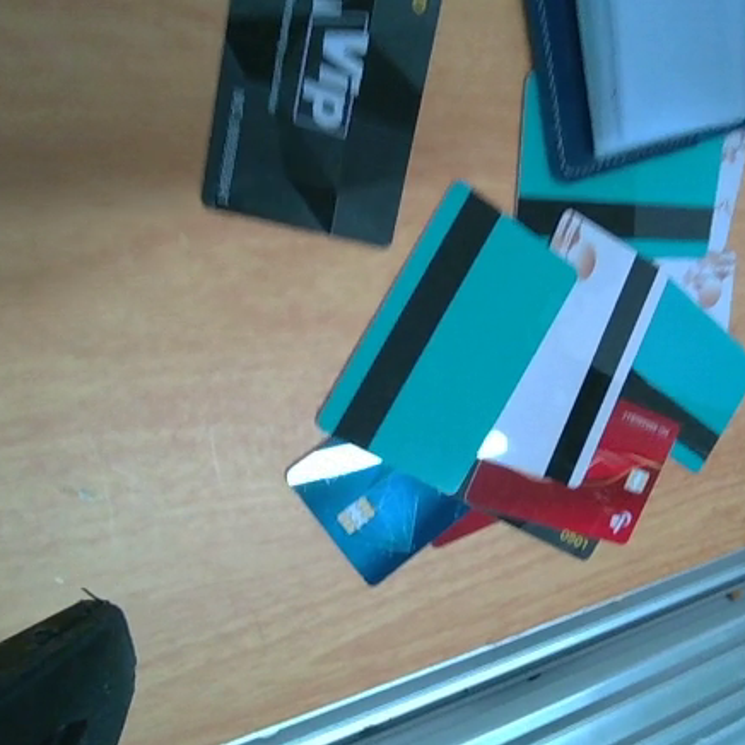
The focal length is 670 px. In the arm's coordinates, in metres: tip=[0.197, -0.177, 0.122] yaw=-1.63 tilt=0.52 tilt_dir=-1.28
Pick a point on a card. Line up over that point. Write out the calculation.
Card: at (323, 77)
Spot straight below the gripper: (256, 426)
Error right in the picture: about 0.024 m
Error up in the picture: about 0.094 m
Picture right, in the arm's axes = (cos(yaw), sin(yaw)) = (cos(-1.63), sin(-1.63)) = (-0.059, -0.998)
Picture up, in the arm's axes = (-sin(yaw), cos(yaw)) = (0.998, -0.059)
Move = error right * picture right + error up * picture up = 0.024 * (-0.059, -0.998) + 0.094 * (0.998, -0.059) = (0.092, -0.029) m
New position = tip + move = (0.197, -0.177) + (0.092, -0.029) = (0.289, -0.206) m
Distance to move = sqrt(0.092^2 + (-0.029)^2) = 0.096 m
Already lined up (within 0.02 m)? 0.096 >= 0.02, so no
